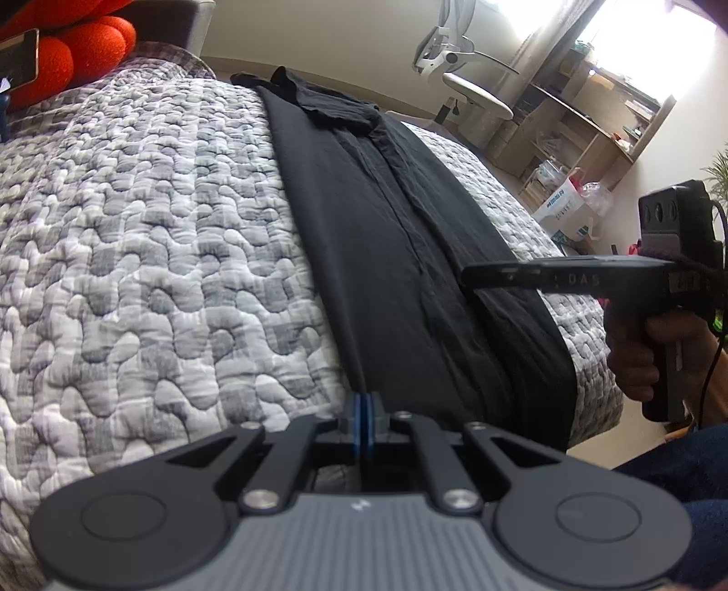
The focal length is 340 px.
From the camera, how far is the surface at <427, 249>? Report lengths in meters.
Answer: 0.263m
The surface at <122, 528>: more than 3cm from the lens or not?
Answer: Yep
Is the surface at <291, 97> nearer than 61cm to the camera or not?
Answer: Yep
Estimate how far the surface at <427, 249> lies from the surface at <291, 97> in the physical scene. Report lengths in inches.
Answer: 11.8in
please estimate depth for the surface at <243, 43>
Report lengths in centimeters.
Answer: 145.3cm
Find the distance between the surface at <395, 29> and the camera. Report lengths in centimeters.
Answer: 154.4cm
